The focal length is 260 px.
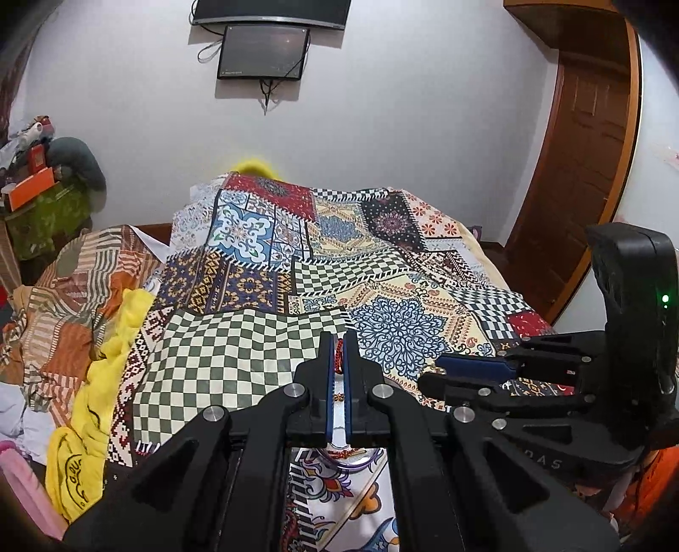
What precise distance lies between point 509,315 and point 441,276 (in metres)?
0.153

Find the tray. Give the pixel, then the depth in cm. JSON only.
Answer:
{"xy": [339, 460], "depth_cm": 17.9}

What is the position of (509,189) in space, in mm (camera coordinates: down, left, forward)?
(-690, -1392, 1738)

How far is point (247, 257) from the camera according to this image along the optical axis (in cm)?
43.8

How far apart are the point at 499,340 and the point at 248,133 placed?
1.302 meters

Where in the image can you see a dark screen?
(262,52)

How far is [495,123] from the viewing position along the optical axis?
1.356 m

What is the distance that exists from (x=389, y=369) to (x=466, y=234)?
0.585 meters

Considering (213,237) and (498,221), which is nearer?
(213,237)

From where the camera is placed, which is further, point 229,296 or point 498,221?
point 498,221

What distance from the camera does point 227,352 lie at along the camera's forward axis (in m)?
0.254

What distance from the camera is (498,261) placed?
1949 millimetres

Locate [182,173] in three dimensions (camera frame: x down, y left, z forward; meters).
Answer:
(-0.519, 0.815, 1.098)

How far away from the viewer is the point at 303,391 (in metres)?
0.077

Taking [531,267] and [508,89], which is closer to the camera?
[508,89]

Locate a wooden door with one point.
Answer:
(585, 161)

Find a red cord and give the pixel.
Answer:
(339,361)

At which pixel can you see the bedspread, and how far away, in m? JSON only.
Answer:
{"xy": [238, 361], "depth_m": 0.252}

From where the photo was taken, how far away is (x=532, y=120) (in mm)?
1375

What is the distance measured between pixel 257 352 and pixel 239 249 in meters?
0.231

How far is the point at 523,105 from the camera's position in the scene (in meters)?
1.283

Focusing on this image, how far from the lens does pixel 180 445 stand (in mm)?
48
